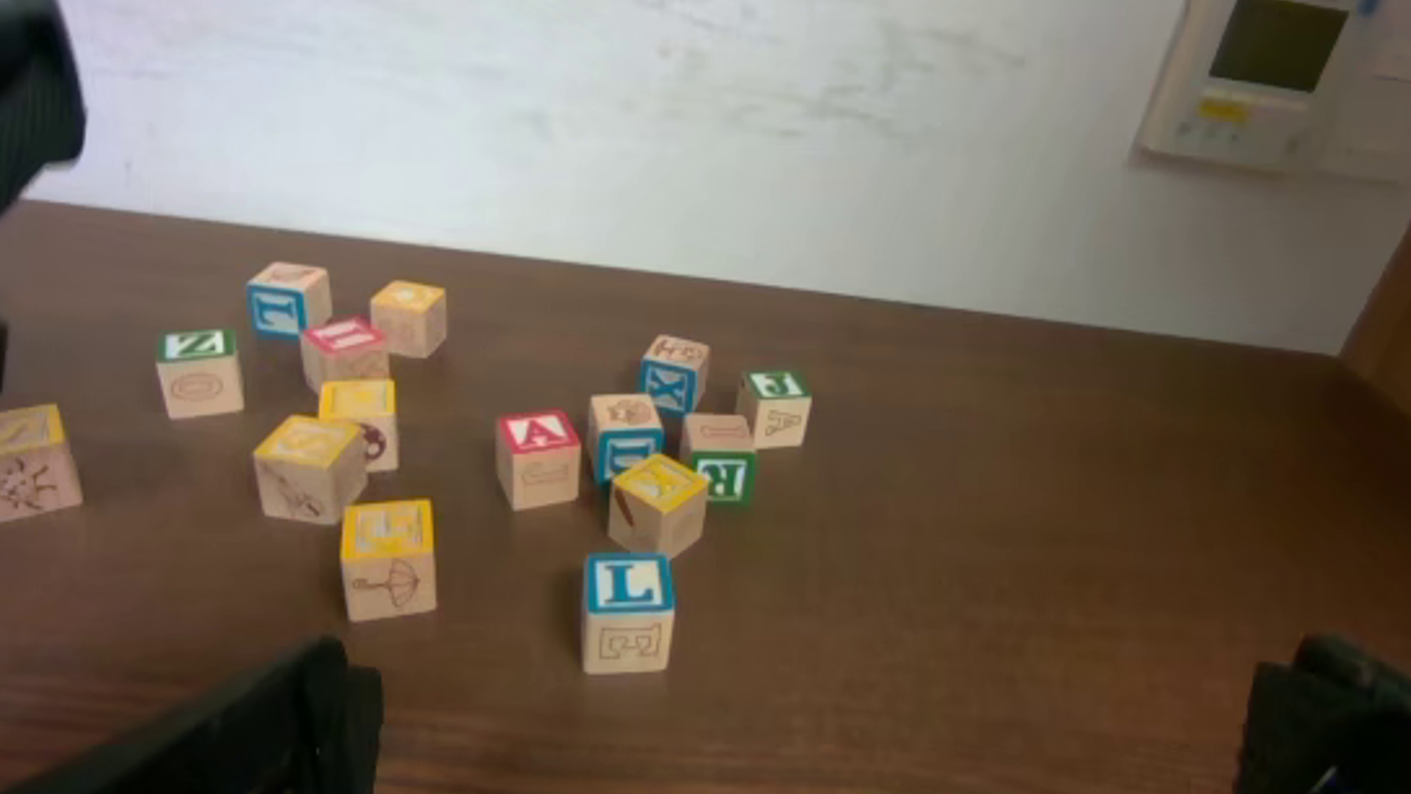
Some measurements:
How wide is the cube @ x=538, y=460, so I know how far to open the claw?
(a) 0.071 m
(b) 0.009 m
(c) 0.036 m
(d) 0.018 m
c
Looking at this photo, what's the depth of the cube @ x=538, y=460?
(a) 0.081 m
(b) 0.038 m
(c) 0.173 m
(d) 0.366 m
d
